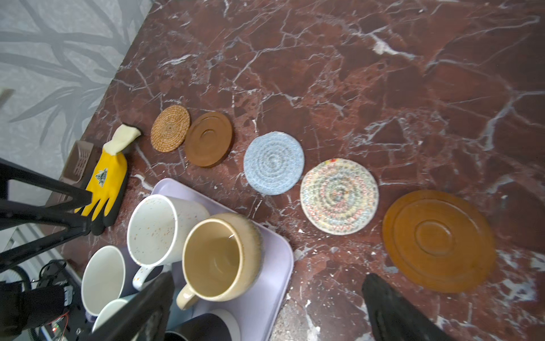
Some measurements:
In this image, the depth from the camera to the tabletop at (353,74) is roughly 32.6 cm.
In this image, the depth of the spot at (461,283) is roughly 21.5 cm.
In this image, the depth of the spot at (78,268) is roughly 42.7 cm.
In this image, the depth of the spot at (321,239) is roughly 28.1 cm.
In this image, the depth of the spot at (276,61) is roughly 38.5 cm.
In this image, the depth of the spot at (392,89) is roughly 29.9 cm.
